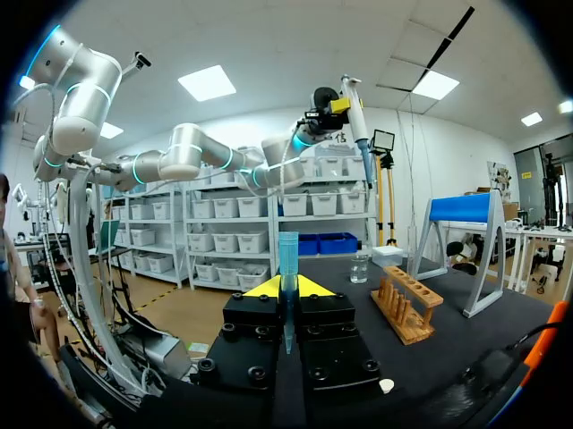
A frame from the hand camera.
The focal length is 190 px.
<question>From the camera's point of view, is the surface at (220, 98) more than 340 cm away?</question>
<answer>no</answer>
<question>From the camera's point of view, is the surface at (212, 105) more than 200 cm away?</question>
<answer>yes</answer>
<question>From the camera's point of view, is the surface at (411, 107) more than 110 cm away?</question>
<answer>yes</answer>
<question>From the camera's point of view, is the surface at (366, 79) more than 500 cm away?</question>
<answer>no</answer>
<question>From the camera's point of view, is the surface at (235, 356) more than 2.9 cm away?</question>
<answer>yes</answer>
